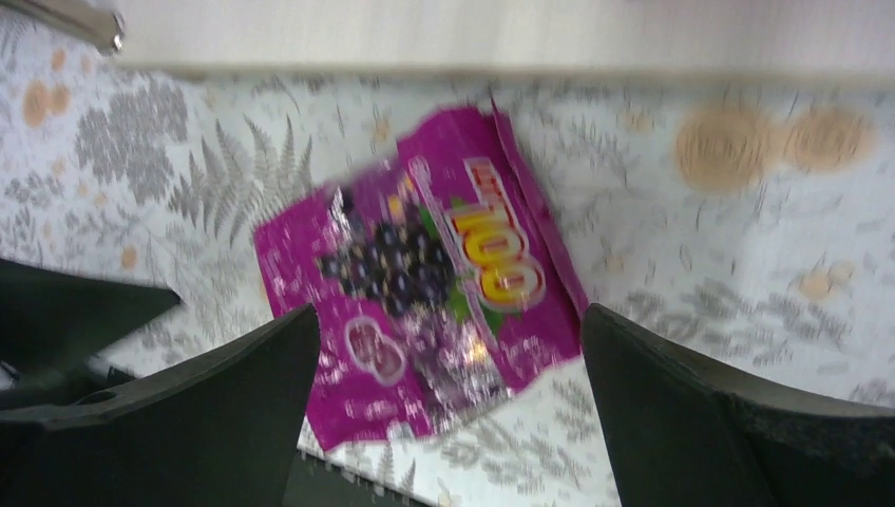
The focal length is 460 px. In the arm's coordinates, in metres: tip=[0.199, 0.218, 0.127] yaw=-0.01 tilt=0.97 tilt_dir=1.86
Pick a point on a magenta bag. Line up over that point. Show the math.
Magenta bag: pixel (420, 252)
Spot straight below the gripper: (501, 304)
Offset right in the picture ≈ -0.040 m
Offset up in the picture ≈ 0.024 m
Picture right, in the arm's axes = (cos(yaw), sin(yaw)) = (cos(-0.01), sin(-0.01)) = (1.000, -0.010)
Picture up, in the arm's axes = (-sin(yaw), cos(yaw)) = (0.010, 1.000)
Move = offset right × picture right + offset up × picture up = -0.040 × (1.000, -0.010) + 0.024 × (0.010, 1.000) = (-0.040, 0.024) m
Target = tip + move = (0.199, 0.218) + (-0.040, 0.024) = (0.159, 0.242) m
Distance to move = √((-0.040)² + 0.024²) = 0.047 m
Lined up already (within 0.02 m)? 0.047 ≥ 0.02, so no
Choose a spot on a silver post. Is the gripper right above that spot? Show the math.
Silver post: pixel (94, 25)
Spot straight below the gripper: (501, 304)
Offset right in the picture ≈ -0.264 m
Offset up in the picture ≈ 0.174 m
Picture right, in the arm's axes = (cos(yaw), sin(yaw)) = (cos(-0.01), sin(-0.01)) = (1.000, -0.010)
Picture up, in the arm's axes = (-sin(yaw), cos(yaw)) = (0.010, 1.000)
Move = offset right × picture right + offset up × picture up = -0.264 × (1.000, -0.010) + 0.174 × (0.010, 1.000) = (-0.262, 0.177) m
Target = tip + move = (0.199, 0.218) + (-0.262, 0.177) = (-0.063, 0.395) m
Distance to move = √((-0.262)² + 0.177²) = 0.316 m
Lined up (within 0.02 m)? 0.316 ≥ 0.02, so no
